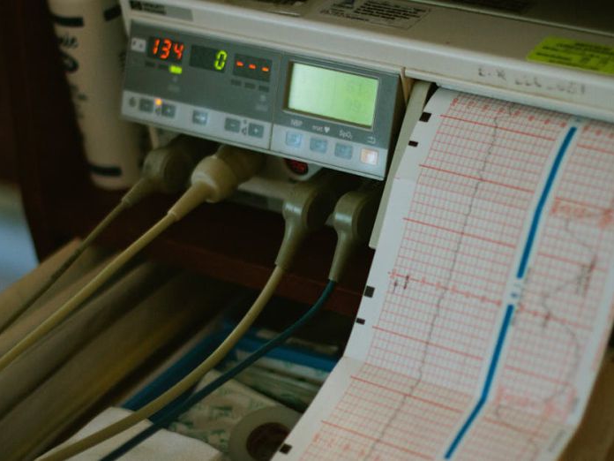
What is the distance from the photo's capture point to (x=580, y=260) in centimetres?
67

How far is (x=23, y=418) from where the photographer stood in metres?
0.80

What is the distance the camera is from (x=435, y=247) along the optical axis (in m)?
0.72

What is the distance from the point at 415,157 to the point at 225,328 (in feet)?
1.03

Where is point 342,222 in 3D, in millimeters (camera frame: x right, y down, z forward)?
(31, -7, 786)

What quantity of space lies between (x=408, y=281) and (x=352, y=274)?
13 cm

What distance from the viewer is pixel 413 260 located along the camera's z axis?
72 cm

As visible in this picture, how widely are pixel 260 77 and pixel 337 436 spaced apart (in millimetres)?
325

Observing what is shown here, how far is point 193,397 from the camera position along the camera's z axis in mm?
740

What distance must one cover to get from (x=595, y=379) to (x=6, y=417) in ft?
1.61

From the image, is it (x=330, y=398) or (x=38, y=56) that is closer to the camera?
(x=330, y=398)

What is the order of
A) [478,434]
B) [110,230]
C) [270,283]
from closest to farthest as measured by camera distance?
[478,434], [270,283], [110,230]

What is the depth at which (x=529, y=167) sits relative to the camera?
27.6 inches

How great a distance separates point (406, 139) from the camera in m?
0.76

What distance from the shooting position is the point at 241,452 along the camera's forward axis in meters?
0.80

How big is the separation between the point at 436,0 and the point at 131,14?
11.3 inches

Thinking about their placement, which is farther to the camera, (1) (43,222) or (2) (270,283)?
(1) (43,222)

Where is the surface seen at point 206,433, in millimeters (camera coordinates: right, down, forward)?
(-91, 183, 828)

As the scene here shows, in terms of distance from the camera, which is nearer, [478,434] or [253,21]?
[478,434]

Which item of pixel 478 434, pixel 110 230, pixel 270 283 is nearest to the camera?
pixel 478 434

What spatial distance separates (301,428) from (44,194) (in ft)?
1.46

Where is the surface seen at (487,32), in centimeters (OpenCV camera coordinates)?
(15, -16, 75)

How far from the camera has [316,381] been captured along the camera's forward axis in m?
0.90
